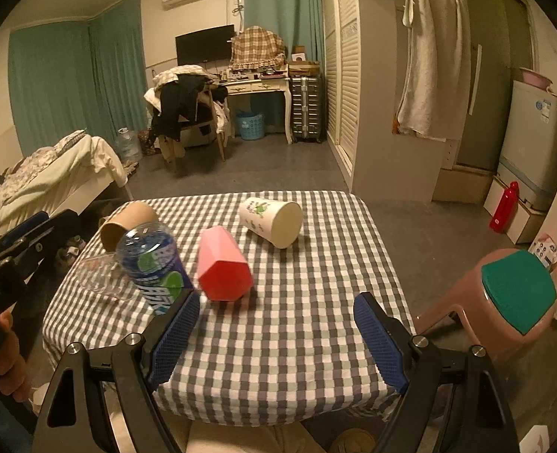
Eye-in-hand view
what depth is the blue-labelled plastic cup located at (x=152, y=263) at
Around 202 millimeters
How much farther off is the surface at (x=215, y=76) than the pink faceted cup located at (x=222, y=271)?
Around 1860 millimeters
Now find how far the white printed paper cup located at (x=273, y=221) is from the surface at (x=207, y=411).
Around 253 millimeters
distance camera the surface at (x=217, y=416)
Around 177 millimeters
Give me the depth of the brown paper cup located at (x=128, y=223).
Around 295 millimeters
In the actual world, the blue-labelled plastic cup located at (x=152, y=263) is how far from the surface at (x=215, y=76)?
Around 2629 millimeters
Give an estimate of the distance between the checked table located at (x=296, y=338) and the pink faceted cup located at (x=222, y=271).
Around 112 millimeters
